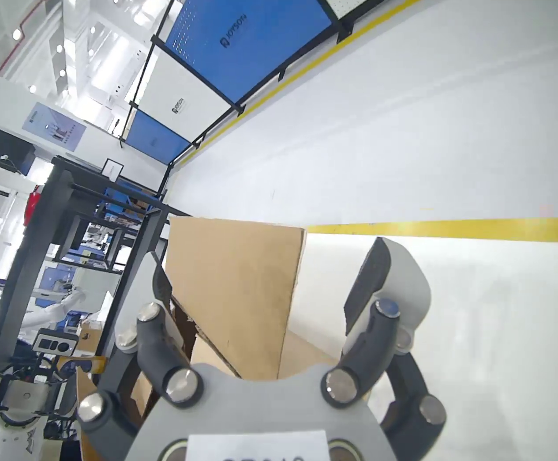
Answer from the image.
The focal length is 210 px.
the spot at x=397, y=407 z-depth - 0.068 m.
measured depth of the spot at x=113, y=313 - 0.848 m.
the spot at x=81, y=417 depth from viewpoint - 0.052 m.
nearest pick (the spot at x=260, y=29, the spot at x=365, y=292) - The spot at x=365, y=292.
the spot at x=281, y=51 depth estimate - 1.833 m.
